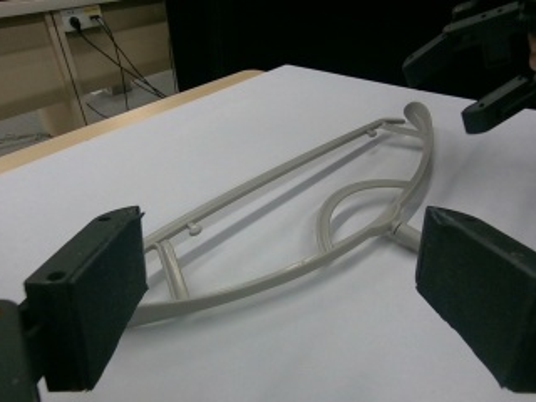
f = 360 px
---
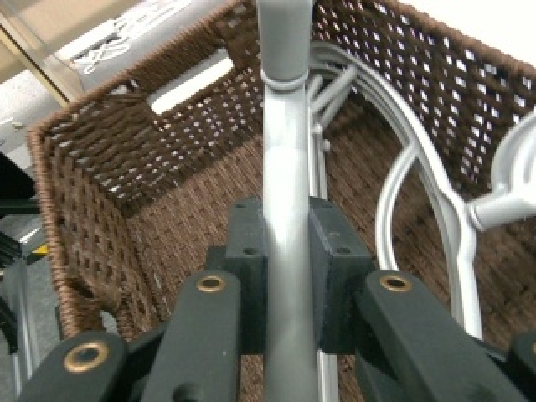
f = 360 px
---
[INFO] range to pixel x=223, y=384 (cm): 5
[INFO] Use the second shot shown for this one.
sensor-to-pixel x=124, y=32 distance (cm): 198
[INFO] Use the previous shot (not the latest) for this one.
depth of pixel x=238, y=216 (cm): 31
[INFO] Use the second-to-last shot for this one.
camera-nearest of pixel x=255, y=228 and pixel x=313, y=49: pixel x=255, y=228
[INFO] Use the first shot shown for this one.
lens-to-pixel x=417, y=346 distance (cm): 21
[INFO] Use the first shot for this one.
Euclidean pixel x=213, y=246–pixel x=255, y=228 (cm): 4
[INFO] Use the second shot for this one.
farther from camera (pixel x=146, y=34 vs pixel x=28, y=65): pixel x=146, y=34
